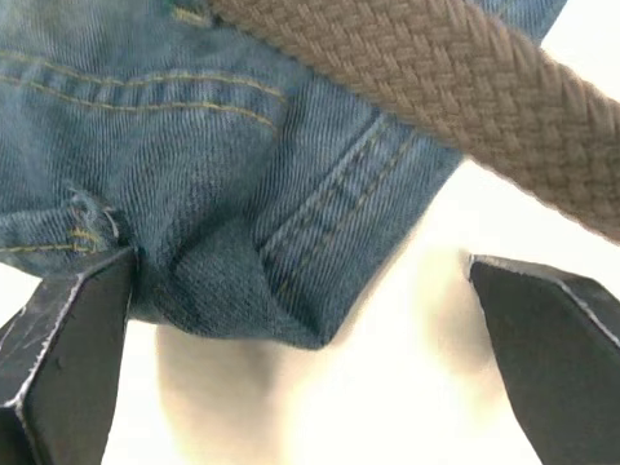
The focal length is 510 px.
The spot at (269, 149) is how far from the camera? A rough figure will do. 4 in
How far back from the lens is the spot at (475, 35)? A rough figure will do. 4 in
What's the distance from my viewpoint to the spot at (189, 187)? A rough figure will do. 4 in
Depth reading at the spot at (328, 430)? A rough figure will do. 4 in
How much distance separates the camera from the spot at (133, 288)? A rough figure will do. 4 in
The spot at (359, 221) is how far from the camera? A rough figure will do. 4 in
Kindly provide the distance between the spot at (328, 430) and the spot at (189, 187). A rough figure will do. 2 in
